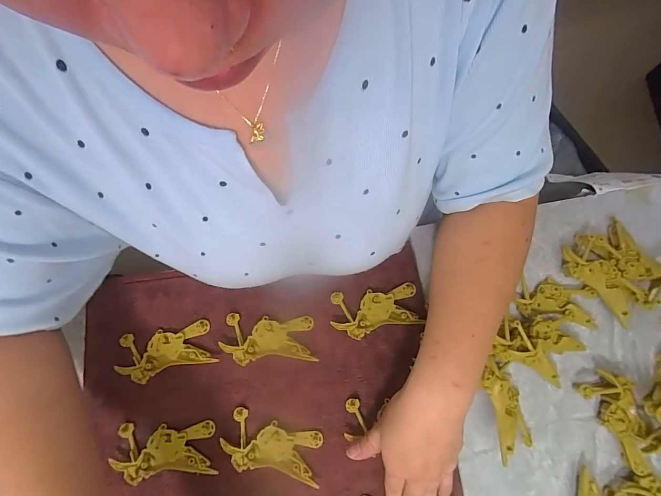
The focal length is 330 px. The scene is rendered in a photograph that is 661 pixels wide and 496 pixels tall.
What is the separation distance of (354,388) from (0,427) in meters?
0.294

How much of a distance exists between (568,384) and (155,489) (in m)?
0.462

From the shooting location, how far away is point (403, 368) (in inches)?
14.59

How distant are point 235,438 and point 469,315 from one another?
0.270 meters

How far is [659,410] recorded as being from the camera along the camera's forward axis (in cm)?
32.8

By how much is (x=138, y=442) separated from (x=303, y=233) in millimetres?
293

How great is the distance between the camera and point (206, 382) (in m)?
0.370

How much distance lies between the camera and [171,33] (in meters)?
0.185

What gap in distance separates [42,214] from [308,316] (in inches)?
9.98

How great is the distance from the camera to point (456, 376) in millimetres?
271

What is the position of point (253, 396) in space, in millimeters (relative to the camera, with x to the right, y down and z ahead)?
(-84, 162, 363)

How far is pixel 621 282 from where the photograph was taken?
0.386m

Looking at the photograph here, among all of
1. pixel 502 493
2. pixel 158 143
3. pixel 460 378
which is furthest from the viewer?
pixel 502 493

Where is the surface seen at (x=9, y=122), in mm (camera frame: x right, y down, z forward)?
(-184, -72, 191)

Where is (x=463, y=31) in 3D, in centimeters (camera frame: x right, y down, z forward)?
(7.9, -12.9, 19.9)

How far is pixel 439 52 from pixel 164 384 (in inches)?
16.01

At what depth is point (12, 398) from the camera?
252 millimetres

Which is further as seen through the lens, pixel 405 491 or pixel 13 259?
pixel 405 491

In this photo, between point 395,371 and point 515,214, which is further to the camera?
point 395,371

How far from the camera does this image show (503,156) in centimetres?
27.4

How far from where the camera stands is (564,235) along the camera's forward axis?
16.49 inches

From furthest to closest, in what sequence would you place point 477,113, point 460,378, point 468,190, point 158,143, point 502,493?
point 502,493 → point 468,190 → point 460,378 → point 477,113 → point 158,143
